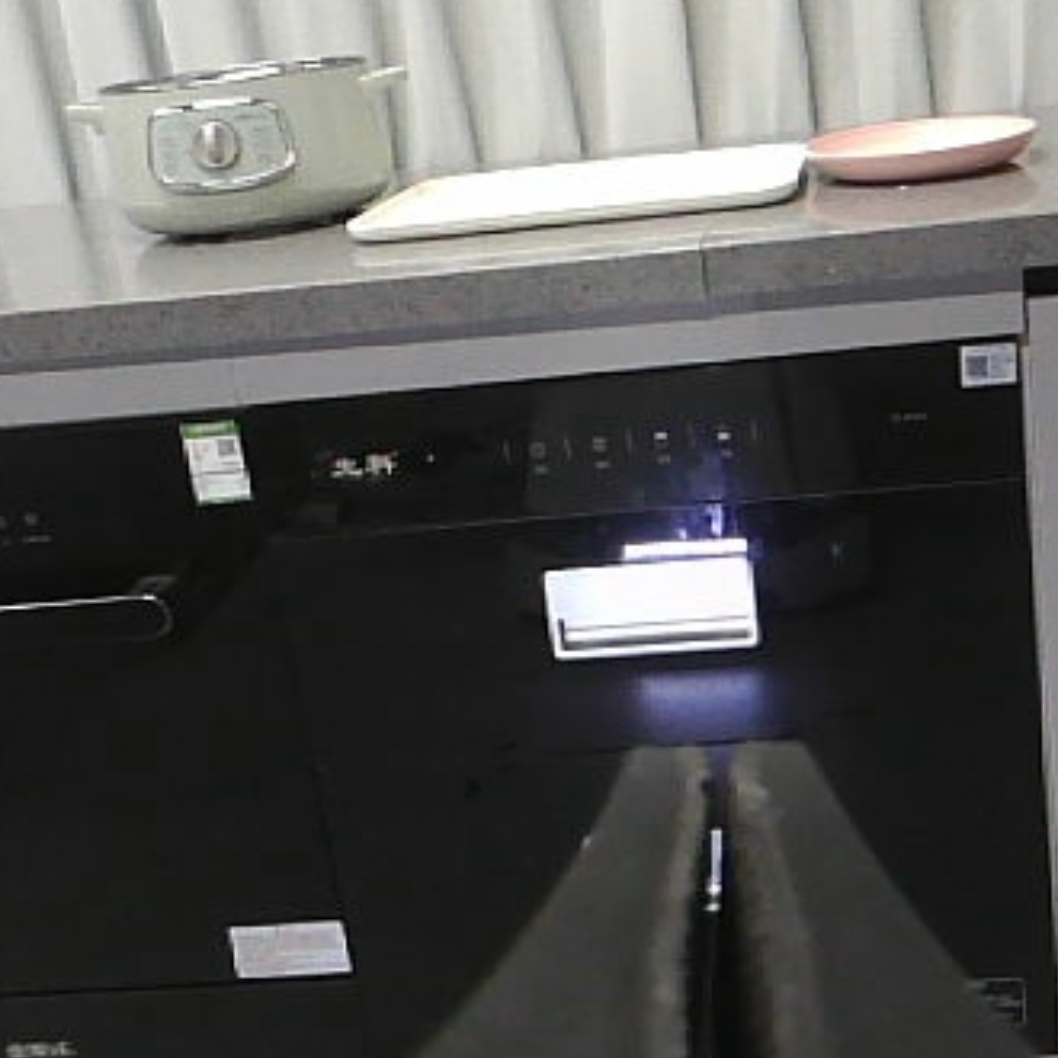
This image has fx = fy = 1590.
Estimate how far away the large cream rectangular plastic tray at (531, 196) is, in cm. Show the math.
Physical span ≈ 38.1 cm
Edges: (356, 215), (799, 169)
Span in pixels = √((799 - 356)² + (215 - 169)²) = 445 px
Depth = focal length × physical span / span in pixels = 1590 × 38.1 / 445 = 136.1 cm
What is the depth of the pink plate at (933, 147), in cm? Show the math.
Physical span ≈ 17.9 cm
Edges: (809, 162), (1029, 137)
Span in pixels = √((1029 - 809)² + (162 - 137)²) = 221 px
Depth = focal length × physical span / span in pixels = 1590 × 17.9 / 221 = 128.8 cm
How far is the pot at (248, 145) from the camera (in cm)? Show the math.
Physical span ≈ 24.0 cm
Edges: (110, 162), (387, 130)
Span in pixels = √((387 - 110)² + (162 - 130)²) = 279 px
Depth = focal length × physical span / span in pixels = 1590 × 24.0 / 279 = 136.8 cm
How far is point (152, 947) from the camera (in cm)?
137.4
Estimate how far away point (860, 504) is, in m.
1.204
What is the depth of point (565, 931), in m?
0.089
